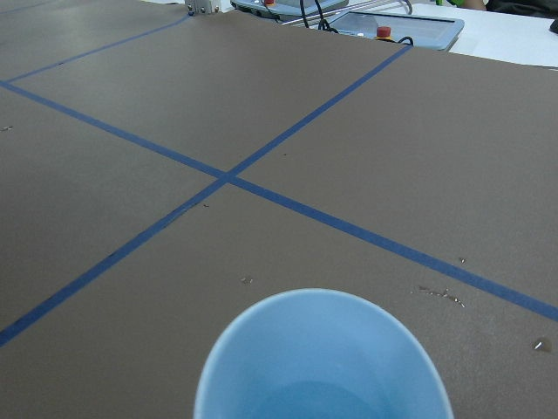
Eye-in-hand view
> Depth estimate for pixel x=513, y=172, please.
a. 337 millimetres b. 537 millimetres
a. 337 millimetres
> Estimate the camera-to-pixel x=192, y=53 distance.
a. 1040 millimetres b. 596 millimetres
b. 596 millimetres
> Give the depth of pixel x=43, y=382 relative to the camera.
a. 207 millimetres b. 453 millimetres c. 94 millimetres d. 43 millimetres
a. 207 millimetres
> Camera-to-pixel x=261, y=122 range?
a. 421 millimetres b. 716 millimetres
a. 421 millimetres
